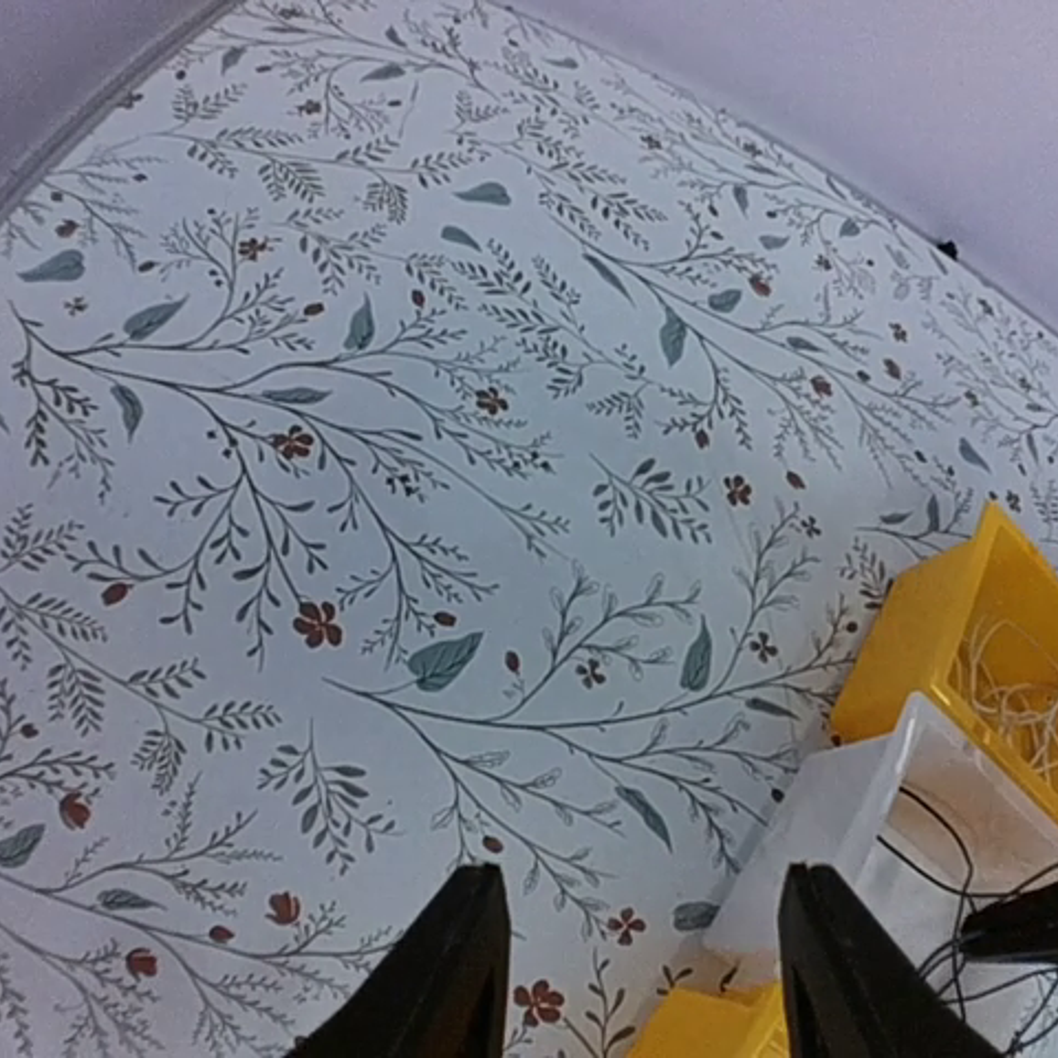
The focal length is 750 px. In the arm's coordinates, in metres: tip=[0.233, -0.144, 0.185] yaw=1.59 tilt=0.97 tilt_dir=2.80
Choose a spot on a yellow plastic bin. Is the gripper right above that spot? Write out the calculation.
Yellow plastic bin: at (966, 596)
Spot straight below the gripper: (413, 857)
Gap right in the image ≈ 0.206 m
Gap up in the image ≈ 0.105 m
Image right, in the arm's axes = (cos(yaw), sin(yaw)) = (cos(1.59), sin(1.59)) = (-0.019, 1.000)
Image up, in the arm's axes = (-sin(yaw), cos(yaw)) = (-1.000, -0.019)
Move = gap right × image right + gap up × image up = 0.206 × (-0.019, 1.000) + 0.105 × (-1.000, -0.019) = (-0.109, 0.204) m
Goal = tip + move = (0.233, -0.144) + (-0.109, 0.204) = (0.124, 0.060) m
Distance to move = √((-0.109)² + 0.204²) = 0.231 m
Lined up (within 0.02 m)? 0.231 ≥ 0.02, so no
